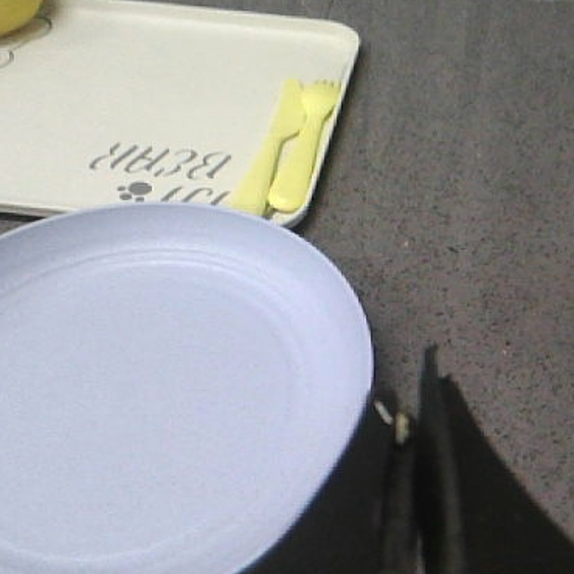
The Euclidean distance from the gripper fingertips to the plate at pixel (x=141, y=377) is 28.2 cm.
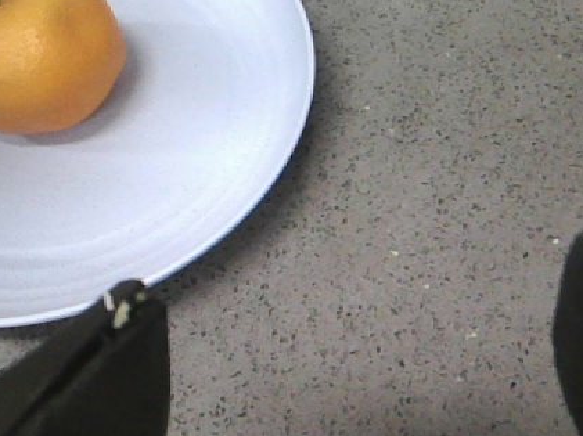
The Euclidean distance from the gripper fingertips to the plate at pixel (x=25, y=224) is 21.1 cm.
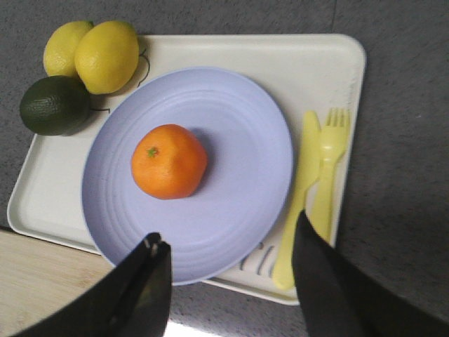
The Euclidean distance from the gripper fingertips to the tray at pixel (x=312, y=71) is 28.1 cm.
